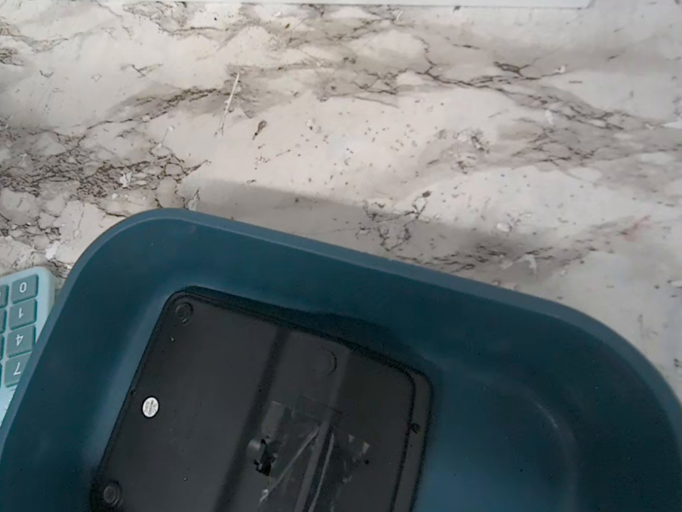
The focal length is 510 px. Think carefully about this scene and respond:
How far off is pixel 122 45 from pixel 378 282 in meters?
0.276

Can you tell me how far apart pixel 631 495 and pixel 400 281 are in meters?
0.102

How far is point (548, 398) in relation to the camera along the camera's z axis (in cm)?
24.9

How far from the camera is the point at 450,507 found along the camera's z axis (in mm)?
241

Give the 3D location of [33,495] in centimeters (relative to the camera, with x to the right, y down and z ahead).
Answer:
(-14.0, 10.4, 20.3)

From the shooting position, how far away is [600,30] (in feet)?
1.085

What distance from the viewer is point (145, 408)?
24.4 centimetres

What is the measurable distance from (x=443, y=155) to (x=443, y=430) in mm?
138

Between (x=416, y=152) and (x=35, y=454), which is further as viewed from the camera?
(x=416, y=152)

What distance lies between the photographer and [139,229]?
233mm

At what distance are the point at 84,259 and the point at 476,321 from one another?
0.176 m

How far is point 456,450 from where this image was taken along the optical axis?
250 millimetres

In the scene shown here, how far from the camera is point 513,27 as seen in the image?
1.102 ft

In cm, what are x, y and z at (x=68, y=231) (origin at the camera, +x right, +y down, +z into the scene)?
(-18.0, -1.6, 30.4)

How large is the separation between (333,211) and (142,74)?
0.580 feet

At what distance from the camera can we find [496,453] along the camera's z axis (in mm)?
249

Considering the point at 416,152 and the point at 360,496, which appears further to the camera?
the point at 416,152

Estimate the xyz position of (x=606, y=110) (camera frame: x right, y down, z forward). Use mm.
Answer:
(130, -69, 312)

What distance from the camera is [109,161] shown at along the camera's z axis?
12.70 inches

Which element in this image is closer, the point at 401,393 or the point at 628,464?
the point at 628,464

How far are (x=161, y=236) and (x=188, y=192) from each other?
0.077m

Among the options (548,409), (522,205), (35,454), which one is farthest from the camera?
(522,205)

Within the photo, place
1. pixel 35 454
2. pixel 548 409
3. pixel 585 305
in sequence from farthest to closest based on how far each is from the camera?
1. pixel 585 305
2. pixel 548 409
3. pixel 35 454
